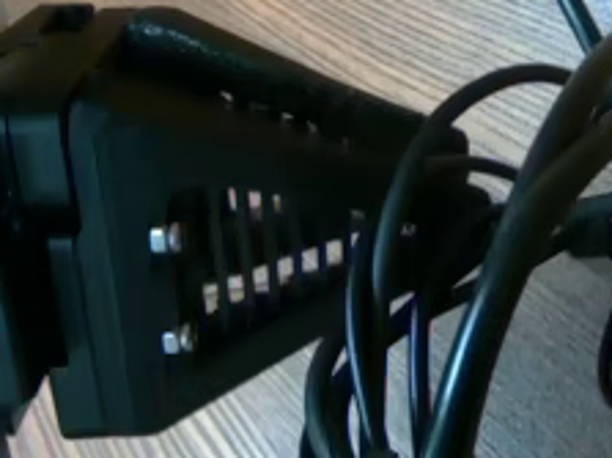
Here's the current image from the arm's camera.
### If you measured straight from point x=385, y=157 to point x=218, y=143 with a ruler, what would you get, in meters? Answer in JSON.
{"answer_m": 0.040}

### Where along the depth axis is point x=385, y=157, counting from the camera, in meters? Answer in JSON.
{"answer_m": 0.176}

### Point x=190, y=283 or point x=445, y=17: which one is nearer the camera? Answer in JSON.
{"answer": "point x=190, y=283"}

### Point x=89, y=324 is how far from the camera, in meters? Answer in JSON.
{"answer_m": 0.154}

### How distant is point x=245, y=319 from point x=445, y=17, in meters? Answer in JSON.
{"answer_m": 0.151}

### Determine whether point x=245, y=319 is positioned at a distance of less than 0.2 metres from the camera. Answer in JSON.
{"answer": true}

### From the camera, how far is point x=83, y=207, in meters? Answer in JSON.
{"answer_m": 0.145}

